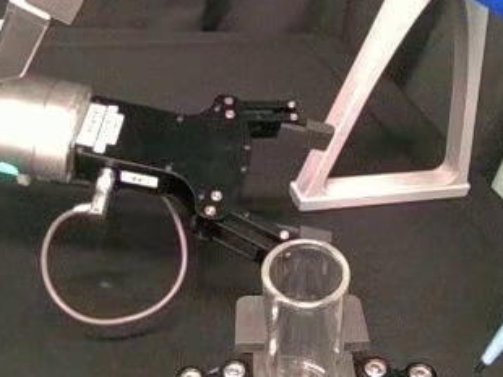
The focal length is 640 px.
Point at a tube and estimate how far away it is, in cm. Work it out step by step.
Pixel: (304, 272)
Edge pixels: (266, 342), (341, 342)
Span in pixels = 341 − 266 = 75 px
True span ≈ 1.6 cm
Distance from the camera = focal length × true span / span in pixels = 640 × 1.6 / 75 = 13.7 cm
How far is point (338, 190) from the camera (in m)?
0.540
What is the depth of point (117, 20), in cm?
80.3
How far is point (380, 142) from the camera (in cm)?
64.5
